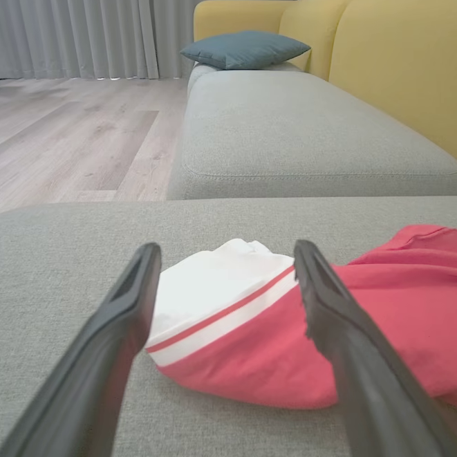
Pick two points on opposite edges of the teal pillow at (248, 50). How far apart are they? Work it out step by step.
True size ~ 64.1 cm
Opposite edges: (182, 50), (308, 50)
Size in the image = 308 - 182 = 126 px
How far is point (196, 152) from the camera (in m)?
0.646
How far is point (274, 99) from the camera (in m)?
0.929
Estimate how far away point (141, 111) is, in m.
2.288
